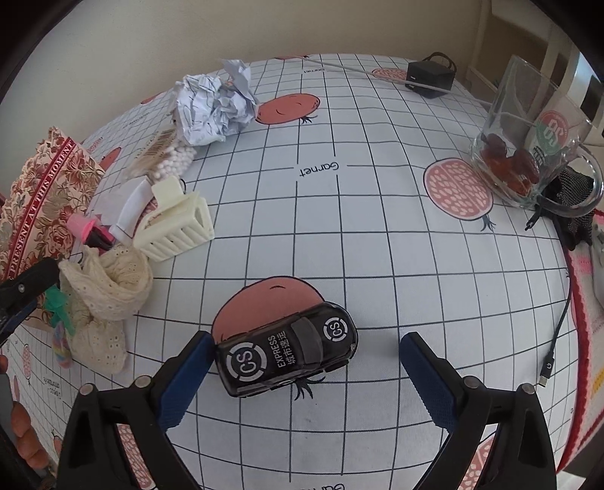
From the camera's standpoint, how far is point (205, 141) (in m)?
0.15

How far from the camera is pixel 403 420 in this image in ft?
0.32

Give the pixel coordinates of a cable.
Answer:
(558, 328)

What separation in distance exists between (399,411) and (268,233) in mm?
133

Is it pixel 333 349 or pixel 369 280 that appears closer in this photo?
pixel 333 349

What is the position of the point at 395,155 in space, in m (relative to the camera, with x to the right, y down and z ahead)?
(0.071, -0.088, 0.161)

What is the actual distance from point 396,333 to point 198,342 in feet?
0.33

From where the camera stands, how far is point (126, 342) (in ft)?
0.42

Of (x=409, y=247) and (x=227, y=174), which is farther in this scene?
(x=227, y=174)

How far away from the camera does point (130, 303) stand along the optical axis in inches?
4.12

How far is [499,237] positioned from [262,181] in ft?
0.61

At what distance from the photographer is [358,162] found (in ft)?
0.53

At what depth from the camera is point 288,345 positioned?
95 millimetres

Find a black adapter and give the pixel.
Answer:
(430,77)

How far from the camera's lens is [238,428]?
0.344ft

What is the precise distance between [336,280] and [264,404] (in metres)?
0.08

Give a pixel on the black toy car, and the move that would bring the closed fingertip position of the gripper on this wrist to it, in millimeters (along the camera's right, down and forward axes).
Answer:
(286, 352), offset (-9, 0, -35)

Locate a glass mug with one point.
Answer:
[529, 139]

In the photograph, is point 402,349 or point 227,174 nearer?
point 402,349

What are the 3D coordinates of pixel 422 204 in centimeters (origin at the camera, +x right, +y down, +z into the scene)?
(8.1, -4.3, 14.3)

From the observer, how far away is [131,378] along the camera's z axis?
0.12 metres
